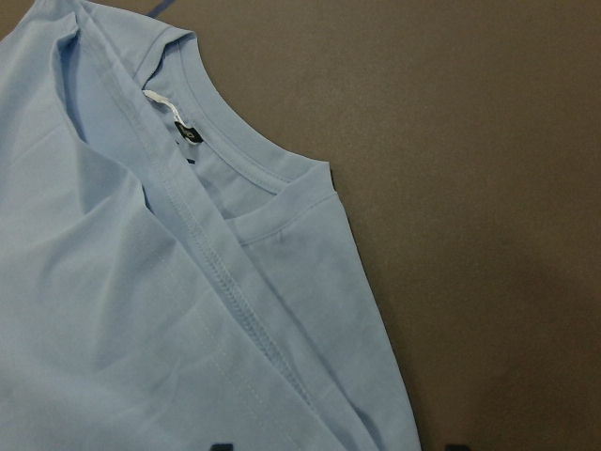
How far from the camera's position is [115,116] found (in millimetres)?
300

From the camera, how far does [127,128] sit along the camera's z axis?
0.951 feet

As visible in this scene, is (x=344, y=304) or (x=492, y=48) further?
(x=492, y=48)

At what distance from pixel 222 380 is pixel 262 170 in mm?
109

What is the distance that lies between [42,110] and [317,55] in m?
0.224

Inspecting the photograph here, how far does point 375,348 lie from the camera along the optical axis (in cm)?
17.8

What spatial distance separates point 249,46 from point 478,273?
20.3 cm

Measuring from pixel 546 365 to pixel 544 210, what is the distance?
61mm

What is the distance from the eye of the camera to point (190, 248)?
0.756ft

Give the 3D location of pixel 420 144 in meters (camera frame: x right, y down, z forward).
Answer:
(0.057, -0.038, 0.209)

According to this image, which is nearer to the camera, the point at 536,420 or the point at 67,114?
the point at 536,420

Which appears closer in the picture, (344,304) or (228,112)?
(344,304)

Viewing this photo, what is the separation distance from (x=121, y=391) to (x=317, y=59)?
20.8 centimetres

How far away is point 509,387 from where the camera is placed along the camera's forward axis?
0.156 metres

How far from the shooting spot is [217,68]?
286 millimetres

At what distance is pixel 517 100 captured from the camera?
7.90 inches

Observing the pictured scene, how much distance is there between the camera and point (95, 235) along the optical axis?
25.8 centimetres

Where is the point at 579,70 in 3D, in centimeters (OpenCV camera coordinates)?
(12.6, -6.9, 19.6)

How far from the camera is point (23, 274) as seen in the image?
10.49 inches

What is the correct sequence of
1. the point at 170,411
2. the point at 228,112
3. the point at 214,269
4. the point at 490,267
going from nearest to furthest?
1. the point at 490,267
2. the point at 170,411
3. the point at 214,269
4. the point at 228,112

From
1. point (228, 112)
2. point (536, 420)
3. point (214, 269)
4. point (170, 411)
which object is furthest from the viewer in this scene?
point (228, 112)

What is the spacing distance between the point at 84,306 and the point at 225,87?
0.155 meters

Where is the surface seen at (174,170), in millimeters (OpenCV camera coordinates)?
(-76, -32, 258)
